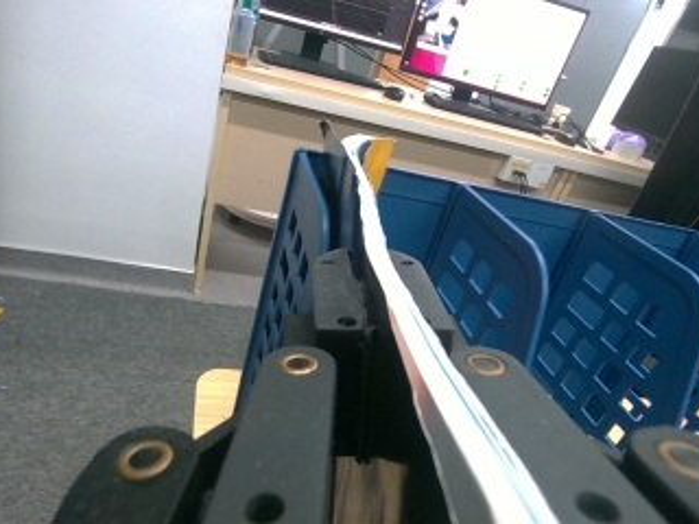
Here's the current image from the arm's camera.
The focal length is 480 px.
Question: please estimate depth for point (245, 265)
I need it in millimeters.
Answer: 1780 millimeters.

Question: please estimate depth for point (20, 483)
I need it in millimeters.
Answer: 861 millimeters.

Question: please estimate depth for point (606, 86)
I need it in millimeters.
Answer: 2341 millimeters.

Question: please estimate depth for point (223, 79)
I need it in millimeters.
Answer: 1264 millimeters.

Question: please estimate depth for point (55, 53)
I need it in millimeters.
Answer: 1134 millimeters.

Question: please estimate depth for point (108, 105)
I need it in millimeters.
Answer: 1223 millimeters.

